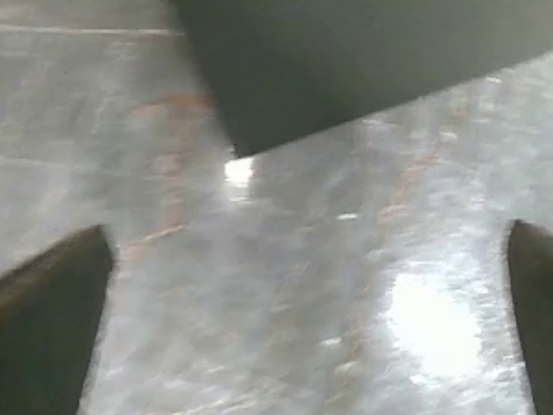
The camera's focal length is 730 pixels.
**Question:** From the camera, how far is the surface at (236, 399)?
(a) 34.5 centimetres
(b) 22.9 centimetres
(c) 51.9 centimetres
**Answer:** b

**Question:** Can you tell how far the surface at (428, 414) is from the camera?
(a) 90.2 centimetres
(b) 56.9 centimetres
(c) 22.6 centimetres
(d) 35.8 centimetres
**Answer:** c

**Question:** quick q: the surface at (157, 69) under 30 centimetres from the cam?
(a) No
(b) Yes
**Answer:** b

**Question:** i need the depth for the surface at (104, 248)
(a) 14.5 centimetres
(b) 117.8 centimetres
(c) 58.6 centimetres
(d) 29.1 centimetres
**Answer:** a

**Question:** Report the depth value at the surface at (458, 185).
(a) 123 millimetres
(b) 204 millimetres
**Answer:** b

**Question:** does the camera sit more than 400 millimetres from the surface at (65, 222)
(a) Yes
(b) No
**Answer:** b

